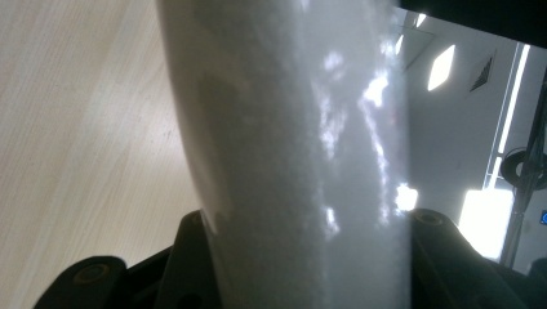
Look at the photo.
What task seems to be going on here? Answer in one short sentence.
The gripper seems to be picking up or moving an object, though the exact task isn't clear.
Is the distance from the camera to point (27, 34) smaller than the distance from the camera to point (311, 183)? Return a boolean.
false
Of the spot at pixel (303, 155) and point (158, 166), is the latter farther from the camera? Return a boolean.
true
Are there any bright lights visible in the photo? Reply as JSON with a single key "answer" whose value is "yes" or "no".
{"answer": "yes"}
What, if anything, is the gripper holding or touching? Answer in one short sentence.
It seems to be holding a pale grey object with a shiny, plastic-like surface between its black fingers.
